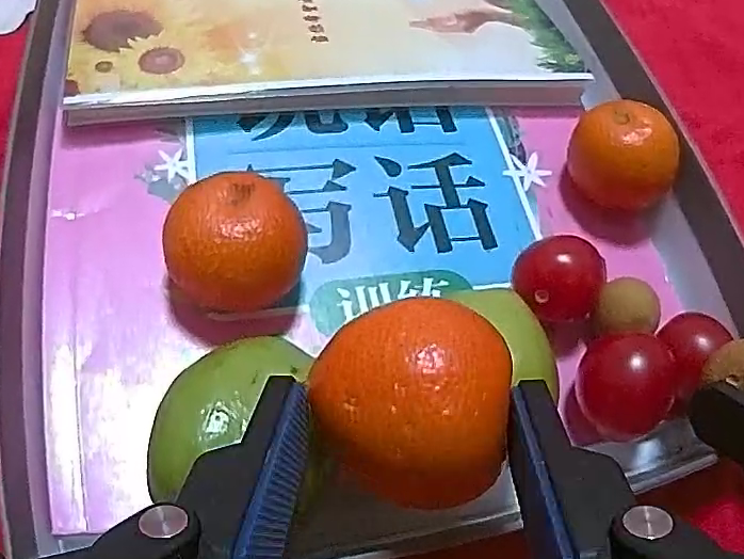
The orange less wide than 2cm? No
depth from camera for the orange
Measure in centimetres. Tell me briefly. 10.7cm from the camera.
